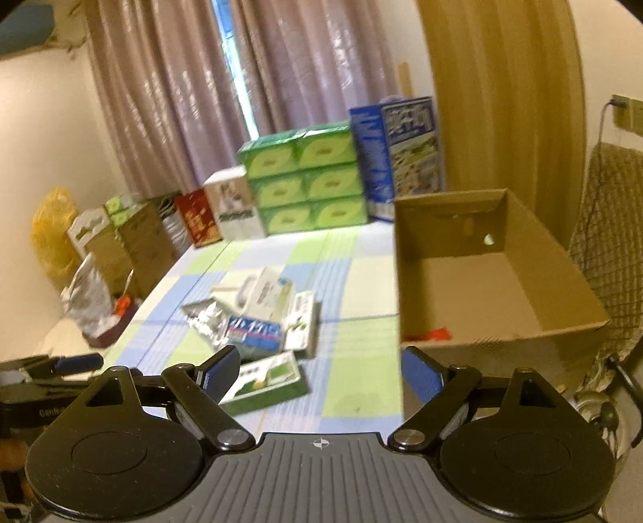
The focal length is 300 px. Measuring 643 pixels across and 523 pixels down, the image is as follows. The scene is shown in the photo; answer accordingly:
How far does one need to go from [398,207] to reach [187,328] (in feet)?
1.471

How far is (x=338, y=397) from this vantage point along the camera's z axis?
1.163 feet

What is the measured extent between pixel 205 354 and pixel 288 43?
1.511m

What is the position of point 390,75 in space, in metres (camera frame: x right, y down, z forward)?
(0.360, -1.045, 1.267)

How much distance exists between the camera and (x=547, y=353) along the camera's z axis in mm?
205

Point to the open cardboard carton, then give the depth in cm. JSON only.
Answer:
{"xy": [498, 278], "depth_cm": 45.1}

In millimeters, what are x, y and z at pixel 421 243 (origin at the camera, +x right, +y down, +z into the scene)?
(185, -63, 527)

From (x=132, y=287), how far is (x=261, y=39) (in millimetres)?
1396

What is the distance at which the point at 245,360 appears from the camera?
405mm

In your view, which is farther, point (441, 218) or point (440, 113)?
point (440, 113)

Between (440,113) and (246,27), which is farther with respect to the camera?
(246,27)

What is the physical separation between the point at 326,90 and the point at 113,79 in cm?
143.9

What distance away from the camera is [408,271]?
522 mm

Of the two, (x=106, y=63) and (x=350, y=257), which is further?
(x=106, y=63)

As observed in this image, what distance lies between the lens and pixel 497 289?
1.418 ft

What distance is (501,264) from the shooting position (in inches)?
18.68

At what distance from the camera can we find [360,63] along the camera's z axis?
121.0cm

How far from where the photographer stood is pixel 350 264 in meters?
0.593
